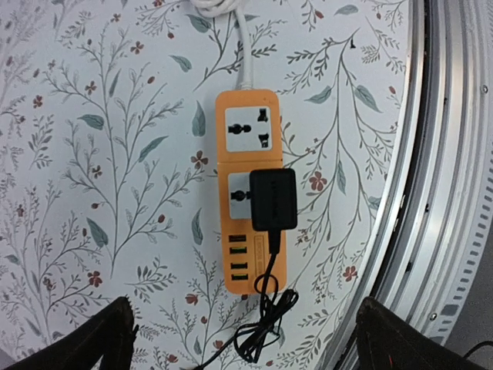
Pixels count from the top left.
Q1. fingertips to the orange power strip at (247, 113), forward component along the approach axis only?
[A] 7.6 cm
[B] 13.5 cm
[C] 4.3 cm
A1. B

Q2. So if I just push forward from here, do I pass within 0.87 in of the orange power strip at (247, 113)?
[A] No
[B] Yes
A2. A

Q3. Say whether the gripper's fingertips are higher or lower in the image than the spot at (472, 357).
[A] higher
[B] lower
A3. A

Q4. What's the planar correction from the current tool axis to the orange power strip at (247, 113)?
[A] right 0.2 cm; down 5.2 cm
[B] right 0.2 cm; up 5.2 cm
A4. B

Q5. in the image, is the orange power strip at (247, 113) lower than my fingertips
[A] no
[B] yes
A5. A

